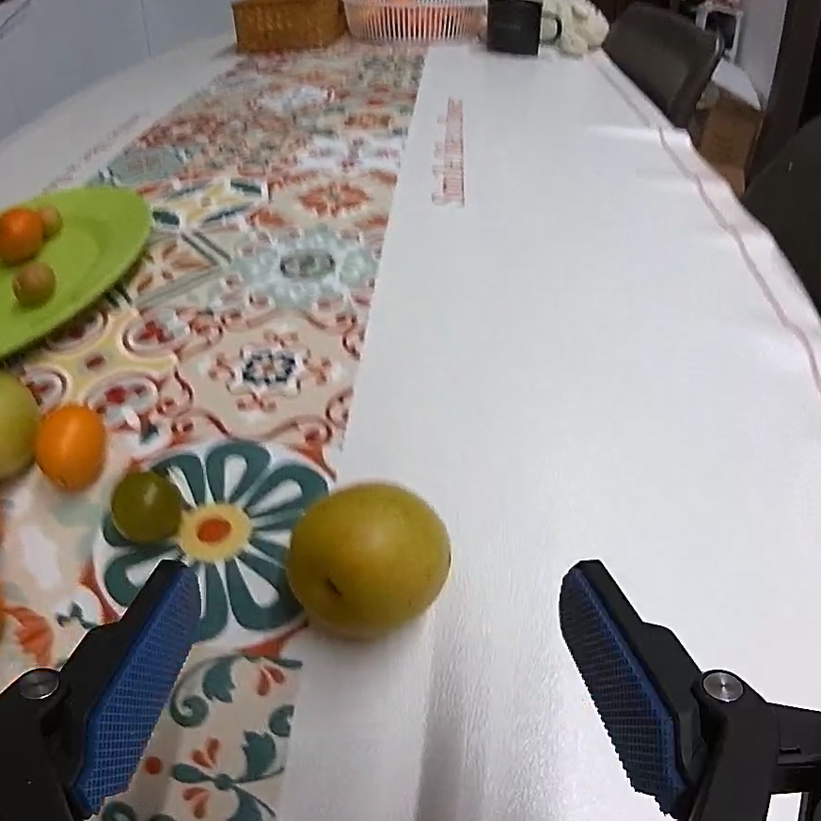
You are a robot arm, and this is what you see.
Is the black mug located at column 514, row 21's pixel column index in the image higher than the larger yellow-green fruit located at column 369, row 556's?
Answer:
yes
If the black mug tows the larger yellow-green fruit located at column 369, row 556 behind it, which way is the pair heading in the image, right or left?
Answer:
right
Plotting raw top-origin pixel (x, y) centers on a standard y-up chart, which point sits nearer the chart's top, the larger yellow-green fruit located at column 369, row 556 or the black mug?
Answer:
the larger yellow-green fruit
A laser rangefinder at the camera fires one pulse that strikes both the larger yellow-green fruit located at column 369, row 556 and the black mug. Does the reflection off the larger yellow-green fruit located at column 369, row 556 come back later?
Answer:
no
